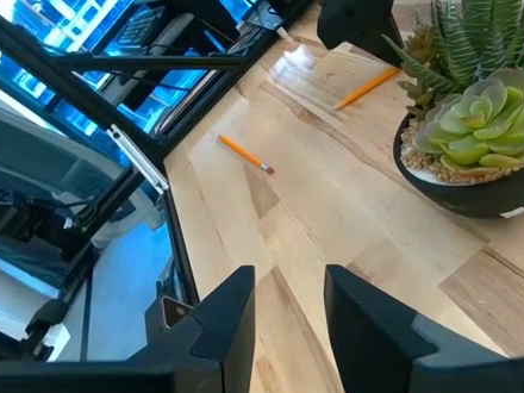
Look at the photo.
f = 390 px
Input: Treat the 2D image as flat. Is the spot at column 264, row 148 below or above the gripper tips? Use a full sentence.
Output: In the 2D image, the spot at column 264, row 148 is above the gripper tips.
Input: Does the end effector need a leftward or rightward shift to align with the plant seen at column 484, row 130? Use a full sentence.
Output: The plant seen at column 484, row 130 is positioned to the gripper's right.
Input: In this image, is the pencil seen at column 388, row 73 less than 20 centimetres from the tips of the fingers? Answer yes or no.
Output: no
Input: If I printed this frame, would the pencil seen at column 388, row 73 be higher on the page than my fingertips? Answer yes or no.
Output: Yes.
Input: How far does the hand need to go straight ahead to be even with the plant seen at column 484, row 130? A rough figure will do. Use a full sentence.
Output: In the gripper's forward direction, the gap from the tips to the plant seen at column 484, row 130 measures 10 centimetres.
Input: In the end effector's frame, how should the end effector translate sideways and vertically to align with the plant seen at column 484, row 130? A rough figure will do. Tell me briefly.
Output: Shift 11 centimetres to the right and 3 centimetres up.
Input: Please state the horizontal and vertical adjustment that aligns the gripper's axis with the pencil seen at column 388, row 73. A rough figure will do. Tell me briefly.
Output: It's 13 centimetres to the right and 5 centimetres up.
